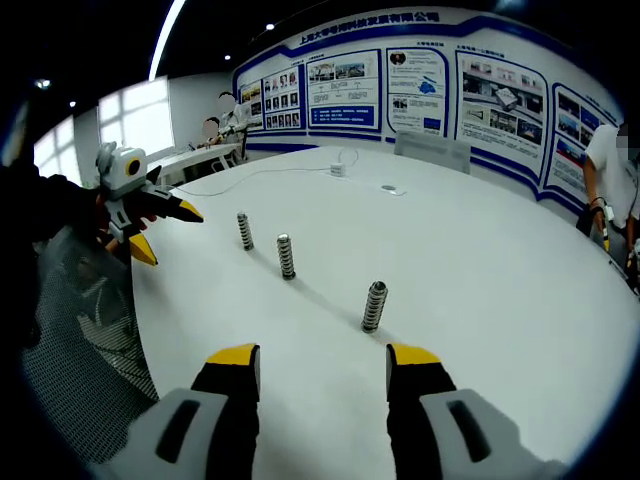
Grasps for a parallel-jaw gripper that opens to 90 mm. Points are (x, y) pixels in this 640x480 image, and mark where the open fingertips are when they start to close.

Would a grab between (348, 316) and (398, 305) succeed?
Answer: Yes

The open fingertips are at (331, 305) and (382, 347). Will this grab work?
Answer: No

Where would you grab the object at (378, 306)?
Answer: [[355, 295], [394, 322]]

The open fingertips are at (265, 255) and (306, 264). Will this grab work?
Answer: Yes

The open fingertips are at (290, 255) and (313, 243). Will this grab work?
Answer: No

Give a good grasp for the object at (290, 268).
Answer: [[273, 265], [298, 252]]

